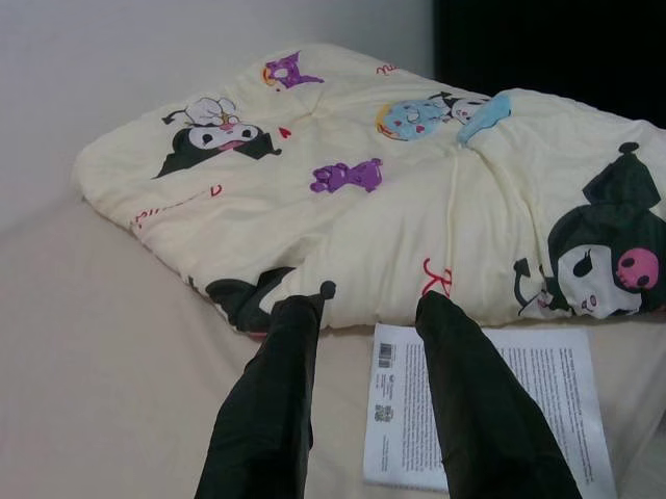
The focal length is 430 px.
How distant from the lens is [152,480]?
38.5 centimetres

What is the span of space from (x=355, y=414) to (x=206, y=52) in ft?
2.407

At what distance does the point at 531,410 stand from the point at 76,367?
0.557 meters

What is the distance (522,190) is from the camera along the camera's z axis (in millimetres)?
432

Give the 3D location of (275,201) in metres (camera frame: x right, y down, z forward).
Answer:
(-0.080, -0.061, 0.565)

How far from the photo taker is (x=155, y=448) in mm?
406

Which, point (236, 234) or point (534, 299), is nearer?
point (534, 299)

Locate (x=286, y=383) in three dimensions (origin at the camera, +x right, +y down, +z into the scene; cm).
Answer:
(-0.8, 2.3, 7.3)

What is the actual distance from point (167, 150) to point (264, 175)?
0.702 feet

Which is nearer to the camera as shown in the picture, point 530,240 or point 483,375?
point 483,375

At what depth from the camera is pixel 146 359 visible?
1.583 ft

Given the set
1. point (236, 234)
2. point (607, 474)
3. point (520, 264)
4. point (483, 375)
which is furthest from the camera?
point (236, 234)

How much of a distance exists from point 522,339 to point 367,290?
0.507 ft

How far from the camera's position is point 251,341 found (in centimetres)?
47.0

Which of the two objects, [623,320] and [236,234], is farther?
[236,234]

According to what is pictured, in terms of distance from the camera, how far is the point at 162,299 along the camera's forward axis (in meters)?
0.542

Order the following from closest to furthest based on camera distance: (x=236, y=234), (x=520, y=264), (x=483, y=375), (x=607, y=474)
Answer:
(x=483, y=375), (x=607, y=474), (x=520, y=264), (x=236, y=234)

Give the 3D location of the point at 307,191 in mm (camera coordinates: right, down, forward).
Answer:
(-37, -75, 573)

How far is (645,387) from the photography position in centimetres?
38.3

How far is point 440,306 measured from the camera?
0.315 feet

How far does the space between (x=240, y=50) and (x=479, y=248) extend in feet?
2.261

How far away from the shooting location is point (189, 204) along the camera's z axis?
594 mm

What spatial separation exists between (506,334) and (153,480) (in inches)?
14.07
